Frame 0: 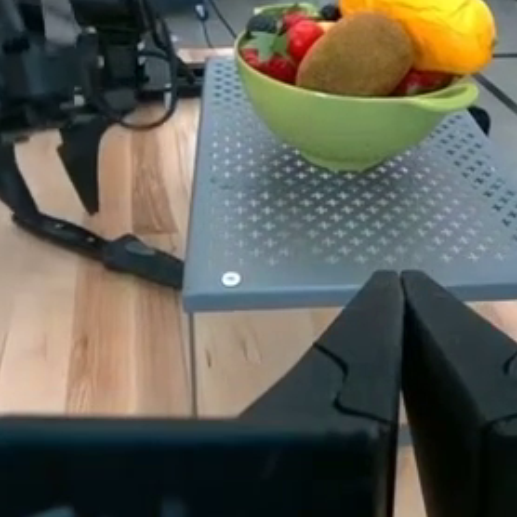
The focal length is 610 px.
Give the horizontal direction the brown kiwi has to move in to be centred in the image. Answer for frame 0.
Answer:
Left.
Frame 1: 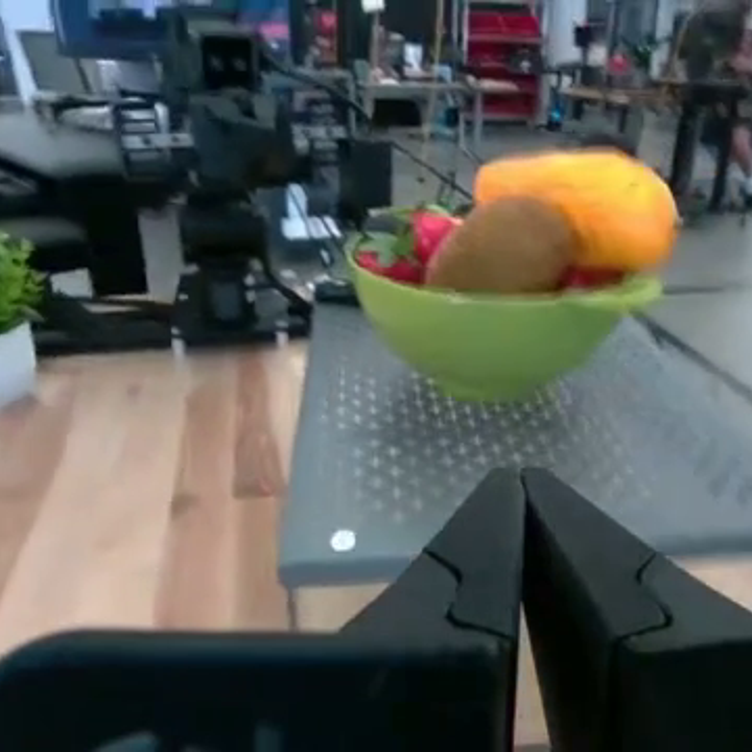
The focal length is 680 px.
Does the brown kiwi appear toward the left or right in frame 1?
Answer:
Right.
